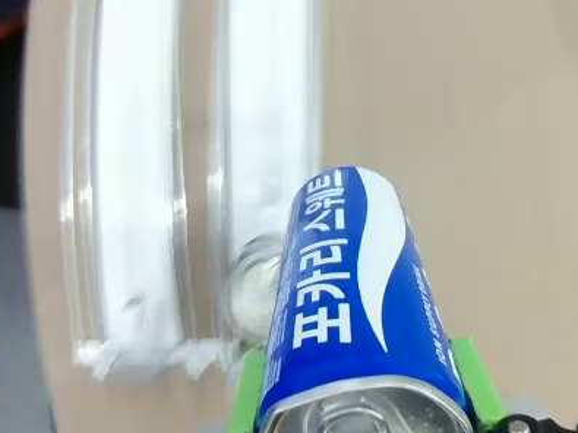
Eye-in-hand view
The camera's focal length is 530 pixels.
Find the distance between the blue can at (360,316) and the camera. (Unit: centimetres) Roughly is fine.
12 cm
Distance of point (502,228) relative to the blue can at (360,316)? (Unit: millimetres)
391 mm
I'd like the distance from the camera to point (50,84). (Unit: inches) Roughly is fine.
17 in
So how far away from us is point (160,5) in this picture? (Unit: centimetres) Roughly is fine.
43 cm
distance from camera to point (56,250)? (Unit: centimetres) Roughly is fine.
45 cm
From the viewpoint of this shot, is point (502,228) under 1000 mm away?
Yes
